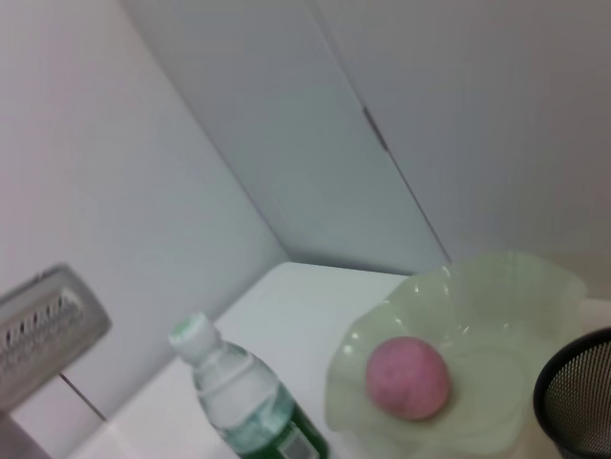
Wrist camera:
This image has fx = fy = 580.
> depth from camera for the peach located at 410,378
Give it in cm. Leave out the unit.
44.3
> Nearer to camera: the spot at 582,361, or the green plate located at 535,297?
spot at 582,361
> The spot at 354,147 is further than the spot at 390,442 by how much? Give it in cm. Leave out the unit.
16.0
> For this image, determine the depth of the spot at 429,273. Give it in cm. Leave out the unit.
53.8
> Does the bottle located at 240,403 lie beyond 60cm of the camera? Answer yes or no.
No.
